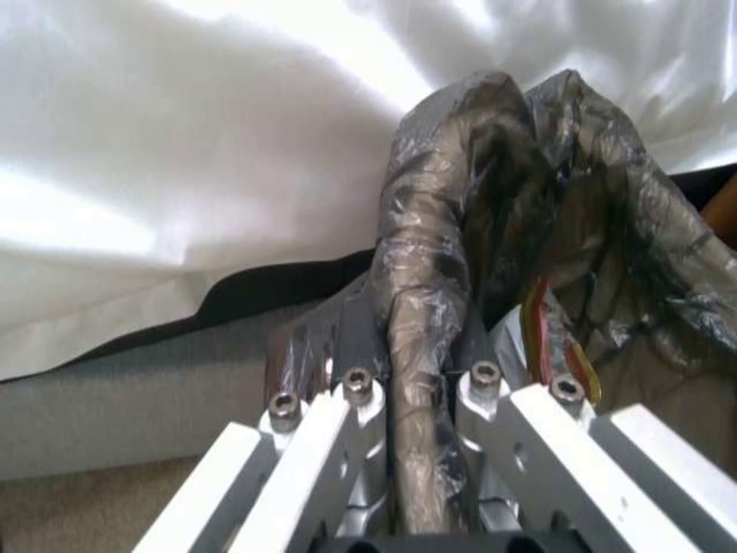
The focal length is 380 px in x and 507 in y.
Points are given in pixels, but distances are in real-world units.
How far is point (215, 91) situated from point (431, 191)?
0.307 ft

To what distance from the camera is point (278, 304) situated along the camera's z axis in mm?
349

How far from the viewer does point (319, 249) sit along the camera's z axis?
0.230m

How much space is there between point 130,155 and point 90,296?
79 millimetres

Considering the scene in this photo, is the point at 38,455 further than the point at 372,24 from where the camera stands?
Yes

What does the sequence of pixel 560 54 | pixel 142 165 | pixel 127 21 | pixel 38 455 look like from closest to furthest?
1. pixel 127 21
2. pixel 142 165
3. pixel 560 54
4. pixel 38 455

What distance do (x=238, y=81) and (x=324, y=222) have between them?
3.06 inches

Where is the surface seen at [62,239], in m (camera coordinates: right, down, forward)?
(-0.131, -0.013, 0.160)

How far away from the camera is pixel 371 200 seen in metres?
0.218

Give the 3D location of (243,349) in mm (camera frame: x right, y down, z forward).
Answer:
(-121, 52, 370)

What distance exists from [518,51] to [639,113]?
0.114 meters

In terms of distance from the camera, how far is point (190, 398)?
0.381 meters

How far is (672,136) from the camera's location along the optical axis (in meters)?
0.280

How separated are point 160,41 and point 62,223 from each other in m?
0.075

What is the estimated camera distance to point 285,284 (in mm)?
331

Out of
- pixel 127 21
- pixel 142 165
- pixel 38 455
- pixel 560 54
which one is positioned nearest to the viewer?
pixel 127 21

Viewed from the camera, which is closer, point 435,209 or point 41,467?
point 435,209

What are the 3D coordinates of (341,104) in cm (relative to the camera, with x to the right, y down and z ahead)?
(-1.2, -6.1, 17.7)

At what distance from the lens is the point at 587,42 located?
208mm

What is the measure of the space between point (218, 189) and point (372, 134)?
0.078 m

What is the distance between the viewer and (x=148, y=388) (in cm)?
36.4

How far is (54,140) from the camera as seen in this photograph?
0.467 feet

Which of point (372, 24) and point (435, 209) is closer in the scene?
point (435, 209)
